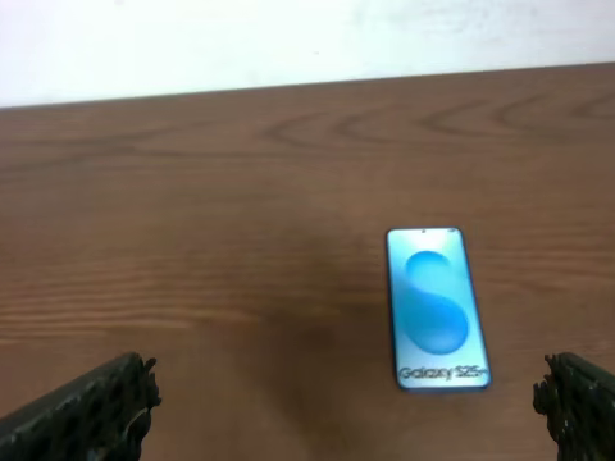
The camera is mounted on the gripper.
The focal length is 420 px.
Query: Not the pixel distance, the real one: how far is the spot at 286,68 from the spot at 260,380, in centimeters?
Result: 40.8cm
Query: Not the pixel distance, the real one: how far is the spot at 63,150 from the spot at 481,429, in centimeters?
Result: 55.1cm
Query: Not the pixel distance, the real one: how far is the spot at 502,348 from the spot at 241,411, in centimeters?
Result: 21.9cm
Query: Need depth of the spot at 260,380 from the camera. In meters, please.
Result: 0.343m
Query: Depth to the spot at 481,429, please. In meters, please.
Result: 0.302m
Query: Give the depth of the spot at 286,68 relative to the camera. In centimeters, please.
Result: 56.6cm
